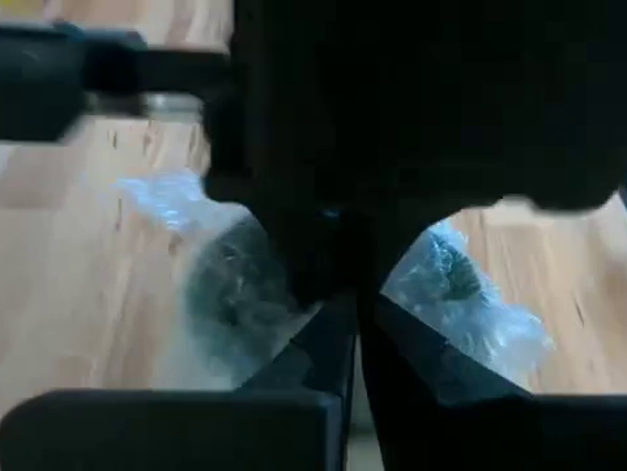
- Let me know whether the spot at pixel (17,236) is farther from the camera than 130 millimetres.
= yep
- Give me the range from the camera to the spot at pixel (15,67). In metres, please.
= 0.081
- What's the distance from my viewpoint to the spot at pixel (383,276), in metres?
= 0.118
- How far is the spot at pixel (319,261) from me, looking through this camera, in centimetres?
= 12.0
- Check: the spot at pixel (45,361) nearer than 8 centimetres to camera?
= nope
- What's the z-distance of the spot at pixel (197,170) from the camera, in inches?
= 10.7
